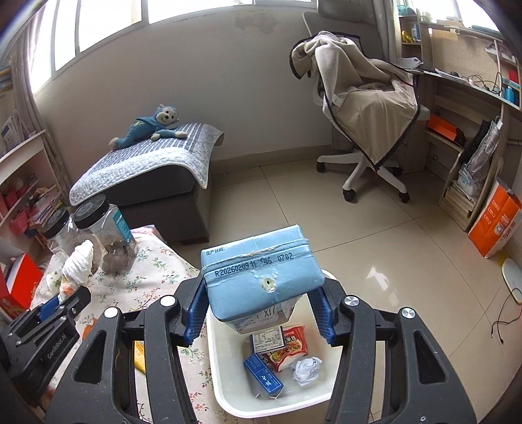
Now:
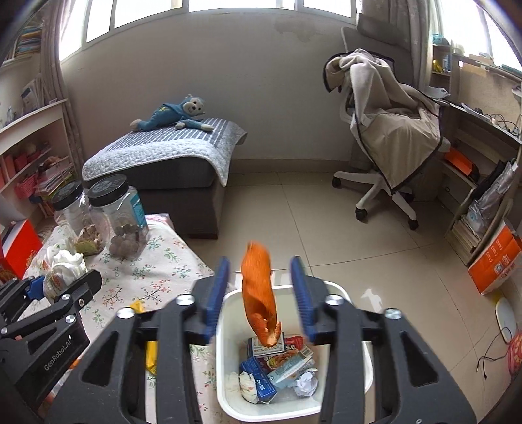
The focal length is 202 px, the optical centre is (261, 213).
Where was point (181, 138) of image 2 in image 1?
[157, 149]
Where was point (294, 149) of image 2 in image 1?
[273, 141]
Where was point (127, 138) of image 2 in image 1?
[107, 158]
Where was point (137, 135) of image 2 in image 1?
[116, 153]
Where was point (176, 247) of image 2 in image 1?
[164, 255]
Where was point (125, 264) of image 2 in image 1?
[118, 279]
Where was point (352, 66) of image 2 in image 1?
[317, 49]
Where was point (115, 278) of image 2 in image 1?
[111, 293]
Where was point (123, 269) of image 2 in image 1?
[117, 284]
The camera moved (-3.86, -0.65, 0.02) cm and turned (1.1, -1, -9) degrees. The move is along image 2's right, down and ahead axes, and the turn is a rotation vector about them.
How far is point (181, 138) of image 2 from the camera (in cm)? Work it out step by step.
Match in image 1: (157, 149)
Lens distortion: too large to triangulate
Estimated depth ≈ 60.6 cm
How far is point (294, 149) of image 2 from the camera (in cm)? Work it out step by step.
Match in image 1: (273, 141)
Lens distortion: small
With the camera's turn undone = (273, 141) rotated by (-1.1, 1, 9) degrees = (287, 148)
Parallax in x = 287 − 294 = -7 px, too small to triangulate
Estimated depth ≈ 122.8 cm
